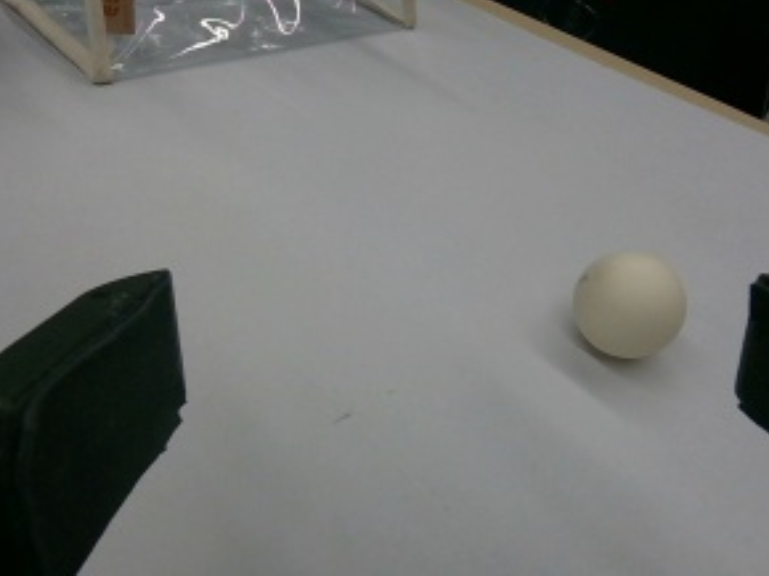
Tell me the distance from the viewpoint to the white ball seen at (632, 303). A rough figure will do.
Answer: The depth is 20 centimeters.
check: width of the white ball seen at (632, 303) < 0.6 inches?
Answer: no
